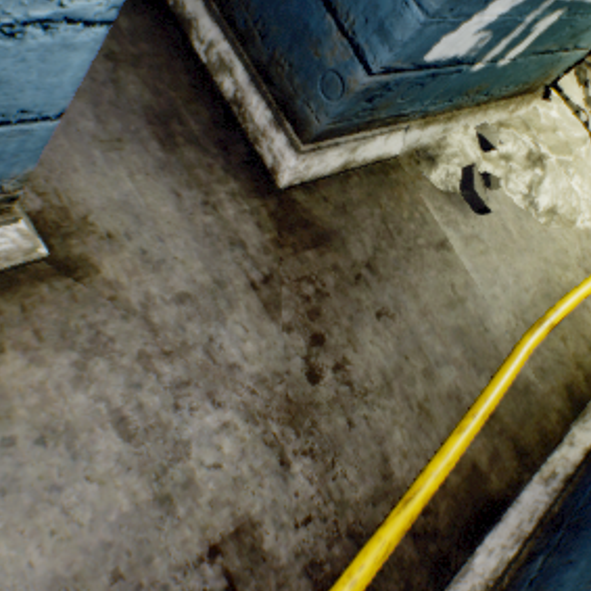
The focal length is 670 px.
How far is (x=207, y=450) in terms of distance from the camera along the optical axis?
7.01 feet

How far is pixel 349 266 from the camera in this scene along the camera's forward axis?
2.73 metres

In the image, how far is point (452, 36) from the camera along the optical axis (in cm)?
231

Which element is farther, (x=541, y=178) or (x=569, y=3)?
(x=541, y=178)

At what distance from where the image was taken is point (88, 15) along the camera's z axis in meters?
1.30

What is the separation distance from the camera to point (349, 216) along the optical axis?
285cm

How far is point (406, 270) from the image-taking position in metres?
2.89

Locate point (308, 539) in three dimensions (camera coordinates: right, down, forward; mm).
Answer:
(64, 727, 2174)

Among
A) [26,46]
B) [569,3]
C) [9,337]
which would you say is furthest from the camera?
[569,3]

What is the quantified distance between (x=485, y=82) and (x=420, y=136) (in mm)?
424

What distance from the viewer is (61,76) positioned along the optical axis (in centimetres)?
145

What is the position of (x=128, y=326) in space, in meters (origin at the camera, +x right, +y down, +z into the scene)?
(-0.47, 0.08, 2.17)

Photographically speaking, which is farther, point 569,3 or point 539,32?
point 539,32

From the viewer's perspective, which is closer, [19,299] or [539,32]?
[19,299]

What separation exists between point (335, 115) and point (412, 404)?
1.14 m

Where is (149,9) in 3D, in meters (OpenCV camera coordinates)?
(-0.57, -1.17, 2.75)

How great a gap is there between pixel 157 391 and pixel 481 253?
1.77 metres

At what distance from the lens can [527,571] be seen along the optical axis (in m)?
2.23

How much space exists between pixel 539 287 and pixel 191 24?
6.91 ft

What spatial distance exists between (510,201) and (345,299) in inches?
57.5

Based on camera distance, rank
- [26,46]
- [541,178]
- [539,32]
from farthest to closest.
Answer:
[541,178]
[539,32]
[26,46]

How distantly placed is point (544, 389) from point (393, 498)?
107 cm

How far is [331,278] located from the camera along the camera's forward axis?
2652 millimetres
